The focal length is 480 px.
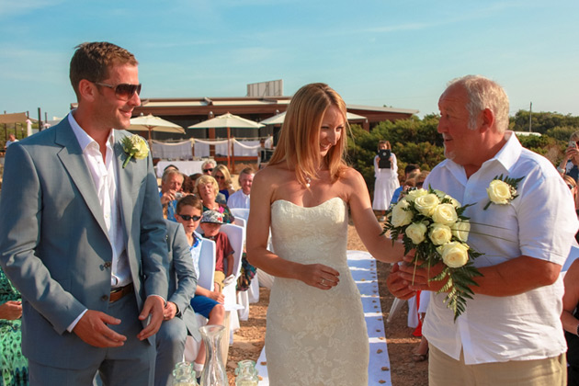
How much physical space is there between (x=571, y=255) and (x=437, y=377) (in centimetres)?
164

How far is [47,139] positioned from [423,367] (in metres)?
4.26

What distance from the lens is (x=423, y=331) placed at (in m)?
2.62

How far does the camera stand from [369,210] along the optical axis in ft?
9.41

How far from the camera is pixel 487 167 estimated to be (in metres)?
2.29

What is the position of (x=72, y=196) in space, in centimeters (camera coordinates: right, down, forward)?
(-100, 1, 221)

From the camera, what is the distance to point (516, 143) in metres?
2.29

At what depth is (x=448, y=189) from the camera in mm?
2490

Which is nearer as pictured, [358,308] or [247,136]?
[358,308]

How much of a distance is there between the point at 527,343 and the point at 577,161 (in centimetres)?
644

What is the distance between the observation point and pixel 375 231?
9.25 ft

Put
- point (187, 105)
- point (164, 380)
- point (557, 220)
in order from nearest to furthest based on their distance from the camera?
point (557, 220) < point (164, 380) < point (187, 105)

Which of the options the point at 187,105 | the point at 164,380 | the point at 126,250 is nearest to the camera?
the point at 126,250

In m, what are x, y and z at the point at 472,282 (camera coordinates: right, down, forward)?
(0.80, 0.39, 2.10)

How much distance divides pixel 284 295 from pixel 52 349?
48.6 inches

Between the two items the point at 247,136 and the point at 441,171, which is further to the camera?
the point at 247,136

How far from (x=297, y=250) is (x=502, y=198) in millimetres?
1175

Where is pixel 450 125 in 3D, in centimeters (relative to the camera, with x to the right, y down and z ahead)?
(78, -33, 233)

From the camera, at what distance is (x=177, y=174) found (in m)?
7.51

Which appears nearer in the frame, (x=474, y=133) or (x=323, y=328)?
(x=474, y=133)

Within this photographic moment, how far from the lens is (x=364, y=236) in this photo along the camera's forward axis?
287 cm

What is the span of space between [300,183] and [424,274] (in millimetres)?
914

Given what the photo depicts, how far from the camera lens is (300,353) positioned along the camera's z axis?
275 cm
